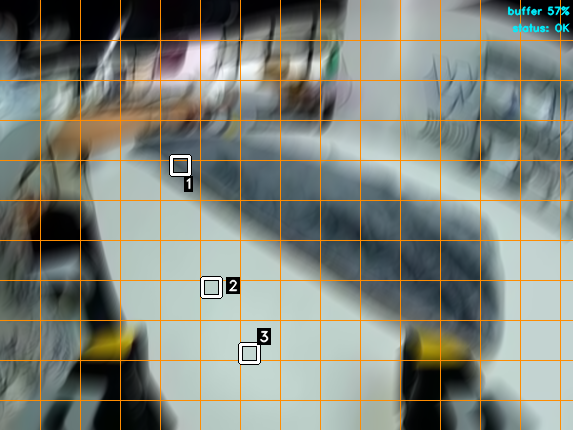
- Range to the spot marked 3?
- Roughly 5.1 in.
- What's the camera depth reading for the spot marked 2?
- Roughly 6.8 in.
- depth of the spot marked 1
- Roughly 15.2 in.
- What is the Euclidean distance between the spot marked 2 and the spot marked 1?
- Roughly 11.0 in.
